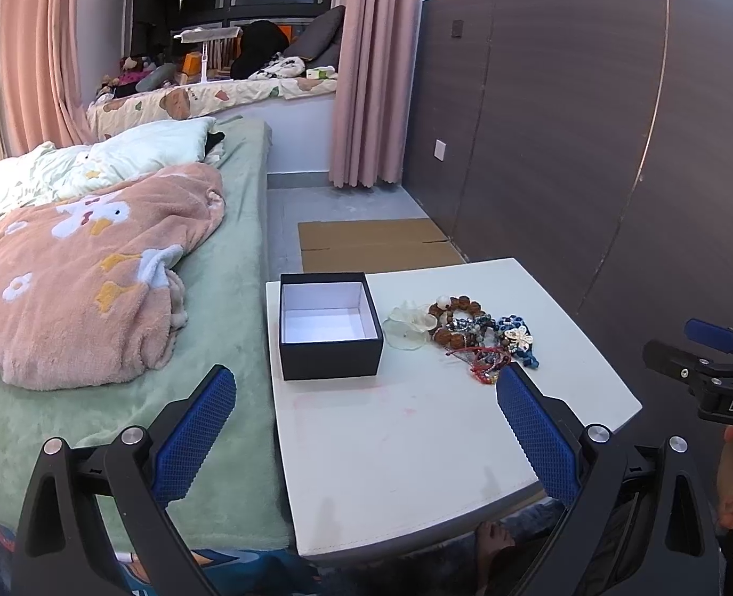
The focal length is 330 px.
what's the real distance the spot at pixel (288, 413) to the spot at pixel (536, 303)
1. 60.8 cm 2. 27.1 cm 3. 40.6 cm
3
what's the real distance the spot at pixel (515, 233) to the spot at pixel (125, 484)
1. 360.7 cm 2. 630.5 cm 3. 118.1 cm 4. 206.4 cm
3
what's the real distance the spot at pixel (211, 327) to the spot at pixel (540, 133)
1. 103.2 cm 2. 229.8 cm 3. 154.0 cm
1
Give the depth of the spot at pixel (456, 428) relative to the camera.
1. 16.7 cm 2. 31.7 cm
2
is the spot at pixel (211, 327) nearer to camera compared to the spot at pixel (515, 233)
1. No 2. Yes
2
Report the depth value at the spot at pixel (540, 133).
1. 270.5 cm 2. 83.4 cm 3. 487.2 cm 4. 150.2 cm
2
